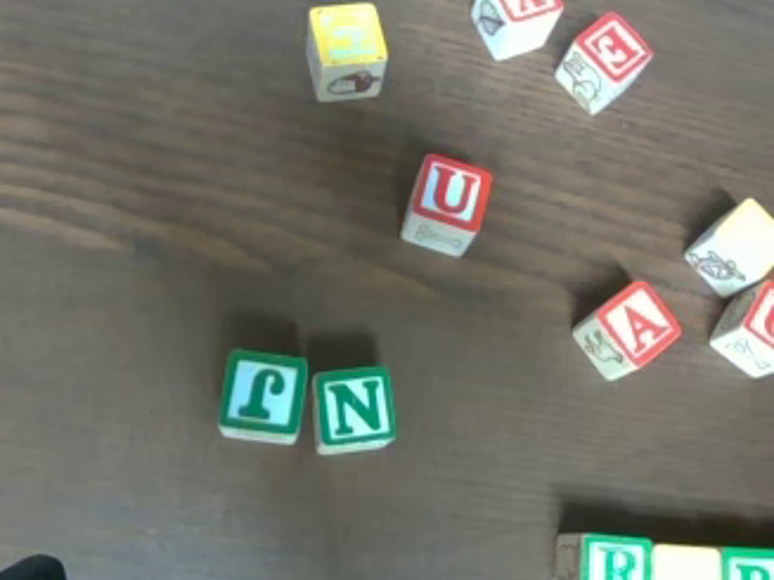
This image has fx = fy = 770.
If a level laser beam moves upward across the image from its bottom, which of the red-lettered cube located at <630, 330> or the skewed yellow cube located at <346, 41> does it cross first?
(a) the skewed yellow cube (b) the red-lettered cube

b

In a frame centered on the red-lettered cube located at <630, 330> with image x pointing right, is the x coordinate of the skewed yellow cube located at <346, 41> negative or positive?
(a) negative (b) positive

a

In Hebrew reading order, which of the skewed yellow cube located at <346, 41> or the red-lettered cube located at <630, 330> would be read last?
(a) the red-lettered cube (b) the skewed yellow cube

b

